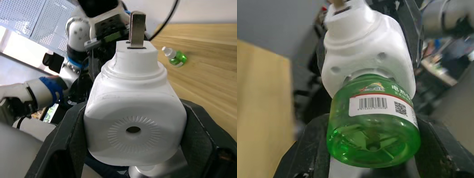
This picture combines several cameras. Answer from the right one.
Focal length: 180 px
If I'm looking through this camera, how far away is the green bottle at (372, 132)?
About 69 mm.
Would the green bottle at (372, 132) make it through a 20 mm-wide passage?
no
